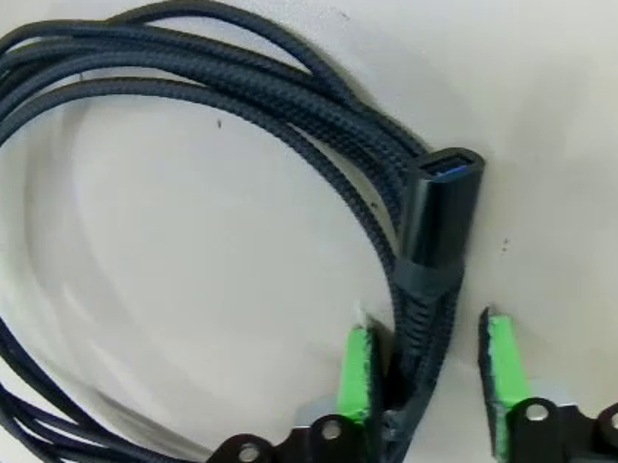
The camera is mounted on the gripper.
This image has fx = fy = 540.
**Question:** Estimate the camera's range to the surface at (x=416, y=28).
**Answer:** 12.0 cm.

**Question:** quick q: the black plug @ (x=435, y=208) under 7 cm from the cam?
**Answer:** Nope.

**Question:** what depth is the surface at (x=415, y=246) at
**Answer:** 12.2 cm.

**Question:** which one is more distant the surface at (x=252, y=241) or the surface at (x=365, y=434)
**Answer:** The surface at (x=252, y=241).

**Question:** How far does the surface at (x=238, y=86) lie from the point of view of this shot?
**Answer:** 12.7 cm.

